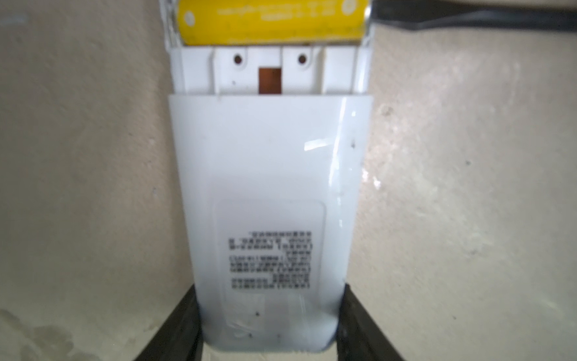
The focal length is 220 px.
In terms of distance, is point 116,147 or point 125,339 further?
point 125,339

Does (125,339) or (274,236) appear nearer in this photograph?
(274,236)

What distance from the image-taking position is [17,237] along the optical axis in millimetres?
71

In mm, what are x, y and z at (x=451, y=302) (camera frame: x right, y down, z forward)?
(67, 47, 101)

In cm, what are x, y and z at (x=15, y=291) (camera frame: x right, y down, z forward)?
(-11.0, 4.2, 8.0)

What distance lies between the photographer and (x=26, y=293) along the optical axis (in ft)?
0.264

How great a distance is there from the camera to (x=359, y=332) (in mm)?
71

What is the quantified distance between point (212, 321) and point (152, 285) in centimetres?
3.1

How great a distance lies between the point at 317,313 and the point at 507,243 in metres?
0.075

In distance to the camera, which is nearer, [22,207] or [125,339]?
[22,207]

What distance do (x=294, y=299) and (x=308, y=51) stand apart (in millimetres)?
68

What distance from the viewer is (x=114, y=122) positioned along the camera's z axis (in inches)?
2.34

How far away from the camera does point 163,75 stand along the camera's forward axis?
0.057m

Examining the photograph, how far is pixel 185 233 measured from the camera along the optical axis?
0.076 metres

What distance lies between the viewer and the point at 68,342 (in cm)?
9.3

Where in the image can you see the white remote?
(271, 182)

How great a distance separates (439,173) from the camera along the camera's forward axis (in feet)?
0.252
